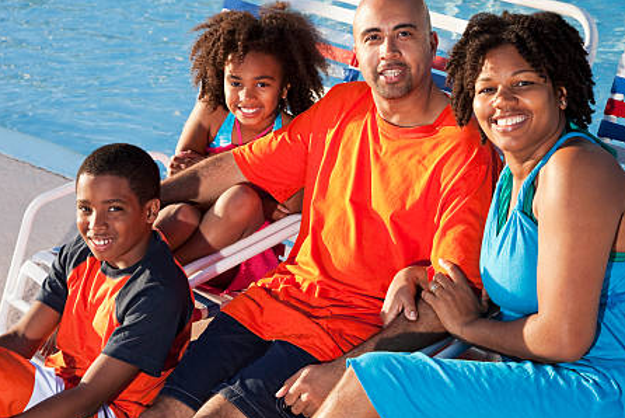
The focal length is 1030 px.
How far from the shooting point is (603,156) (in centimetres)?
245

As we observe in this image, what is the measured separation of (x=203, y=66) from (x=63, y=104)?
4227mm

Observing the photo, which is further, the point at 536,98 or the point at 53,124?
the point at 53,124

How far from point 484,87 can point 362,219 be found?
1.94ft

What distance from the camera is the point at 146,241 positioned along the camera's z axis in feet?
9.58

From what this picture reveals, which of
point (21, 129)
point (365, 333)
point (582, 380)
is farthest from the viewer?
point (21, 129)

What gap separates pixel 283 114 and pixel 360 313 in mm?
979

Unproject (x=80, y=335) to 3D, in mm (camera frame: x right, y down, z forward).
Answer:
(-668, 365, 2955)

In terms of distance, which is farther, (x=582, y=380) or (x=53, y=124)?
(x=53, y=124)

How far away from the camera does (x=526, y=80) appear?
263cm

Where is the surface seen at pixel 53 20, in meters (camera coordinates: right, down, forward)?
(-2.37, -1.73, 9.32)

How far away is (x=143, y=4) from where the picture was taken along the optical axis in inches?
386

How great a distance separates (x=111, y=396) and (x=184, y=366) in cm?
24

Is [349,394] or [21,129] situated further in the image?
[21,129]

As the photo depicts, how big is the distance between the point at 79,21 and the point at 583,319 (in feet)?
25.3

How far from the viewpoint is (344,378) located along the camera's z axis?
8.21ft

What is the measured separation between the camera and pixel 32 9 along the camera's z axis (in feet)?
31.3

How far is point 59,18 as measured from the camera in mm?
9363

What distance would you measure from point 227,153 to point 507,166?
112 centimetres

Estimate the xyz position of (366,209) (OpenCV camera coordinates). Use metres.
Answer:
(0.16, 0.00, 3.07)

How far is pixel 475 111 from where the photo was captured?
8.91 ft

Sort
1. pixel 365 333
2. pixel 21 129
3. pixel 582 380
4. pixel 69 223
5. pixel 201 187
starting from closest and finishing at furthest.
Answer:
pixel 582 380 → pixel 365 333 → pixel 201 187 → pixel 69 223 → pixel 21 129

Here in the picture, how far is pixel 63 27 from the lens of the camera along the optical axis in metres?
9.18
